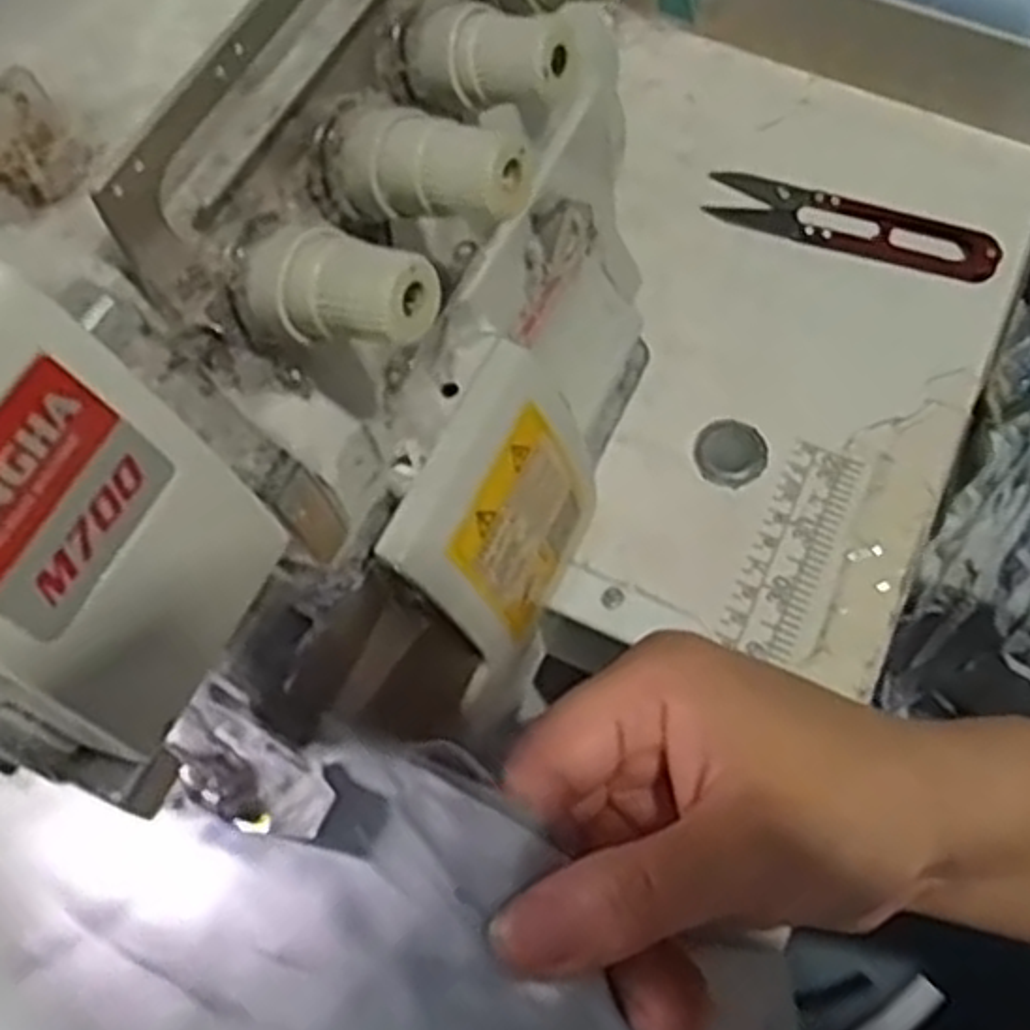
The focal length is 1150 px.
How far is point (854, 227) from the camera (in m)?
0.461
